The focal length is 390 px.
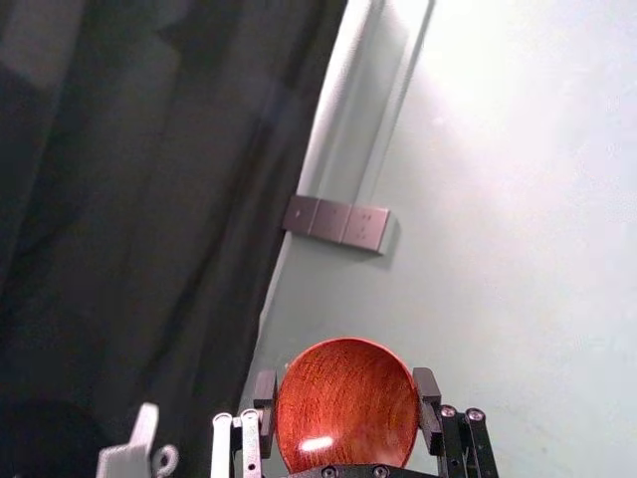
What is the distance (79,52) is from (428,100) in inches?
26.12

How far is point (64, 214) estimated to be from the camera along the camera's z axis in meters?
0.689

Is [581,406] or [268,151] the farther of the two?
[268,151]

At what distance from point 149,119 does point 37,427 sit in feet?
1.932

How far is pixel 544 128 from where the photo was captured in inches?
26.97

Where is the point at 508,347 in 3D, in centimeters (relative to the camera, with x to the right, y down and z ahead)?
(31.1, 17.5, 63.5)

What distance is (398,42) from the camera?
0.913 m

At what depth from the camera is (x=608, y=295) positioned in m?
0.578

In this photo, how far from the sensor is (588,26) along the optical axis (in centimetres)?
68.9

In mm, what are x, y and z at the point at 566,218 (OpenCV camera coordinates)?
(405, -35, 633)

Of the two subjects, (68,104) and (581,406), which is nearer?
(581,406)

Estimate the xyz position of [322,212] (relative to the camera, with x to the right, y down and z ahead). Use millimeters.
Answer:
(12, -60, 860)

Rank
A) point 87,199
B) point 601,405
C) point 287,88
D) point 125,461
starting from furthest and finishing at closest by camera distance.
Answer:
point 287,88 > point 87,199 > point 601,405 > point 125,461

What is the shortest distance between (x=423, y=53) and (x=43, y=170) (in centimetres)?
78.7

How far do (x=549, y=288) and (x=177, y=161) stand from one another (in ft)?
2.349

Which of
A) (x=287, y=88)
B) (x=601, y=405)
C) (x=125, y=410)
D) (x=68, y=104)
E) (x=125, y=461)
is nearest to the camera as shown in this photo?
(x=125, y=461)

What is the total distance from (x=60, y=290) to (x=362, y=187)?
627mm

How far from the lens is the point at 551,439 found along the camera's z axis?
22.68 inches

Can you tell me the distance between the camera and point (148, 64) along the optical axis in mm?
735

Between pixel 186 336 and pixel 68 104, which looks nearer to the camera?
pixel 68 104

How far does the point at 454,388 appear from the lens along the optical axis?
66.6cm

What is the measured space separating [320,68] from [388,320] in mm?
630

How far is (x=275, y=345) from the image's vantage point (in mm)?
902
